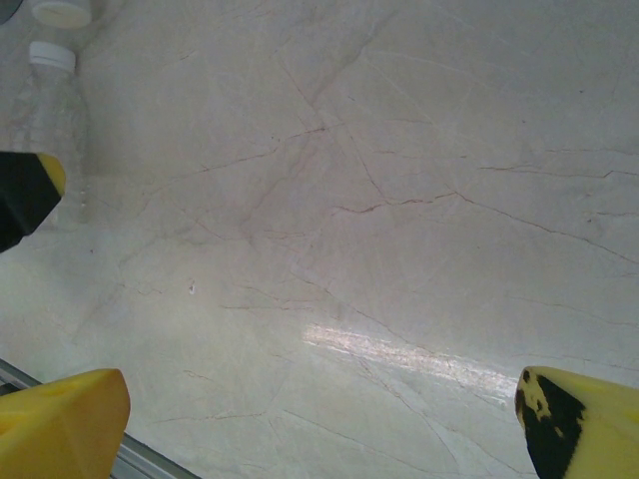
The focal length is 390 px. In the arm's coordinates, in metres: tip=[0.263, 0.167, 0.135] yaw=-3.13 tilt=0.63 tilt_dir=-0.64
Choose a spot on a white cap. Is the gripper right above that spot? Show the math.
White cap: pixel (43, 54)
Going straight down, the gripper lands at: (442, 288)
Error right in the picture ≈ -0.363 m
Error up in the picture ≈ 0.186 m
Picture right, in the arm's axes = (cos(yaw), sin(yaw)) = (cos(-3.13), sin(-3.13)) = (-1.000, -0.012)
Picture up, in the arm's axes = (-sin(yaw), cos(yaw)) = (0.012, -1.000)
Move = error right * picture right + error up * picture up = -0.363 * (-1.000, -0.012) + 0.186 * (0.012, -1.000) = (0.365, -0.182) m
Target = tip + move = (0.263, 0.167) + (0.365, -0.182) = (0.628, -0.015) m
Length of the move = sqrt(0.365^2 + (-0.182)^2) = 0.408 m
Lined up (within 0.02 m)? 0.408 >= 0.02, so no
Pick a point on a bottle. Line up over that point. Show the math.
Bottle: pixel (47, 125)
Going straight down, the gripper lands at: (442, 288)
Error right in the picture ≈ -0.377 m
Error up in the picture ≈ 0.123 m
Picture right, in the arm's axes = (cos(yaw), sin(yaw)) = (cos(-3.13), sin(-3.13)) = (-1.000, -0.012)
Picture up, in the arm's axes = (-sin(yaw), cos(yaw)) = (0.012, -1.000)
Move = error right * picture right + error up * picture up = -0.377 * (-1.000, -0.012) + 0.123 * (0.012, -1.000) = (0.378, -0.118) m
Target = tip + move = (0.263, 0.167) + (0.378, -0.118) = (0.641, 0.049) m
Length of the move = sqrt(0.378^2 + (-0.118)^2) = 0.396 m
Already lined up (within 0.02 m)? 0.396 >= 0.02, so no
